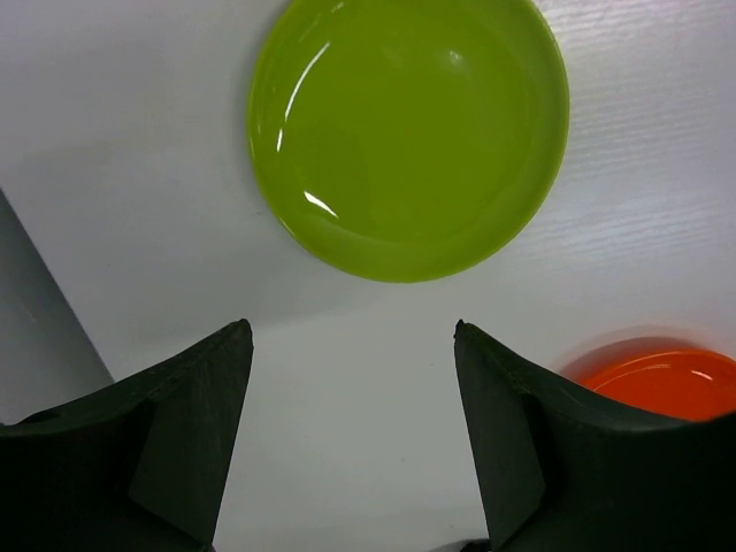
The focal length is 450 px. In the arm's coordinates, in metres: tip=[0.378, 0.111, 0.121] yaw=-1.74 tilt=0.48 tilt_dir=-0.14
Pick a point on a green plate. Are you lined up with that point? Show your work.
Green plate: at (407, 120)
Going straight down, the gripper lands at: (361, 239)
Offset right in the image ≈ 0.023 m
Offset up in the image ≈ 0.061 m
Image right, in the arm's axes = (cos(yaw), sin(yaw)) = (cos(-1.74), sin(-1.74)) = (-0.168, -0.986)
Image up, in the arm's axes = (-sin(yaw), cos(yaw)) = (0.986, -0.168)
Move = offset right × image right + offset up × image up = 0.023 × (-0.168, -0.986) + 0.061 × (0.986, -0.168) = (0.056, -0.033) m
Target = tip + move = (0.378, 0.111) + (0.056, -0.033) = (0.434, 0.078) m
Length of the move = √(0.056² + (-0.033)²) = 0.065 m
Lined up (within 0.02 m)? 0.065 ≥ 0.02, so no
